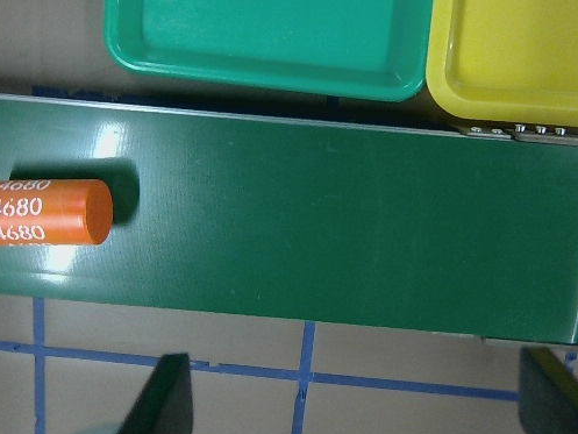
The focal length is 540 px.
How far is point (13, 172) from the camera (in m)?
0.393
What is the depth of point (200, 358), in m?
0.495
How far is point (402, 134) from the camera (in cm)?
37.8
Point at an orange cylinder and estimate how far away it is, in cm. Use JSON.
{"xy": [28, 211], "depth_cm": 36.8}
